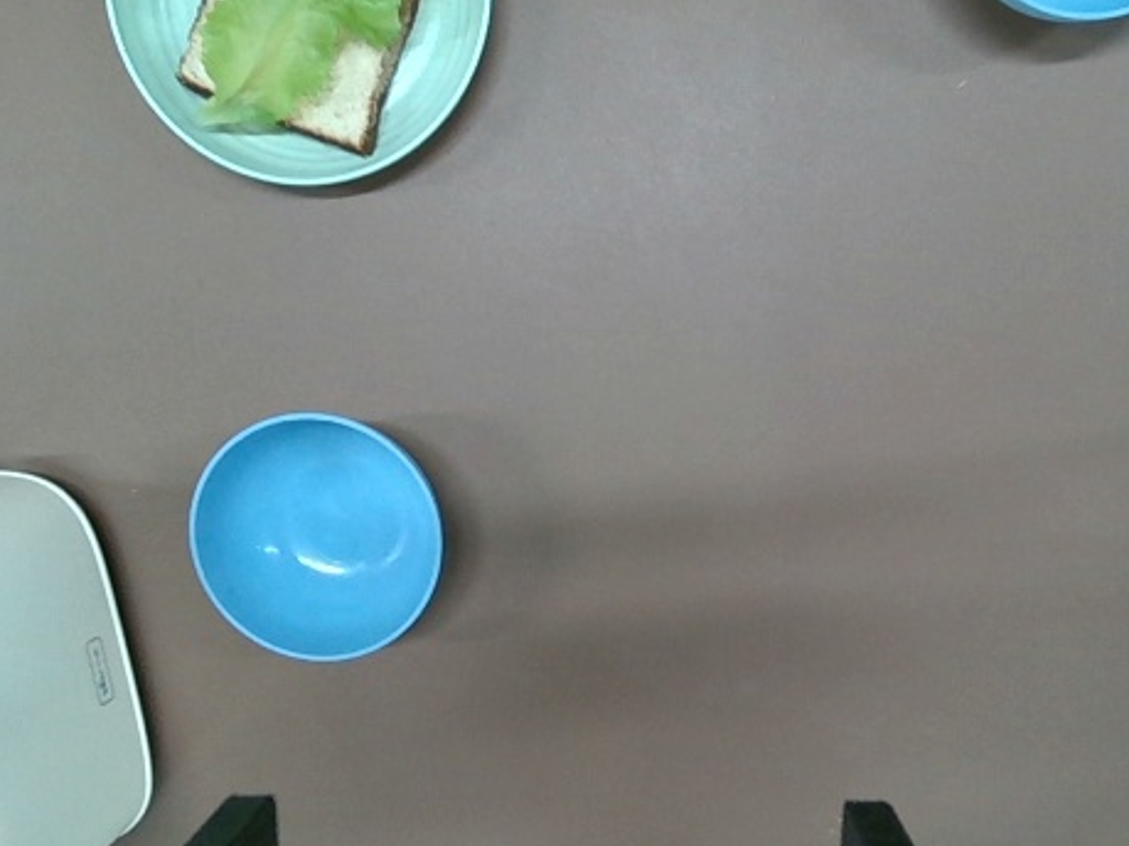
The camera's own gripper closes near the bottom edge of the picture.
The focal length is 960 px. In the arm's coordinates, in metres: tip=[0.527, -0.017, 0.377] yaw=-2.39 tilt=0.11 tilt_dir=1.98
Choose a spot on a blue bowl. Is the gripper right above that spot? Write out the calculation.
Blue bowl: at (313, 517)
Going straight down, the gripper lands at: (632, 439)
Gap right in the image ≈ -0.182 m
Gap up in the image ≈ -0.041 m
Image right, in the arm's axes = (cos(yaw), sin(yaw)) = (cos(-2.39), sin(-2.39)) = (-0.731, -0.683)
Image up, in the arm's axes = (-sin(yaw), cos(yaw)) = (0.683, -0.731)
Move = gap right × image right + gap up × image up = -0.182 × (-0.731, -0.683) + (-0.041) × (0.683, -0.731) = (0.105, 0.154) m
Goal = tip + move = (0.527, -0.017) + (0.105, 0.154) = (0.632, 0.137) m
Length of the move = √(0.105² + 0.154²) = 0.186 m
Lined up (within 0.02 m)? 0.186 ≥ 0.02, so no
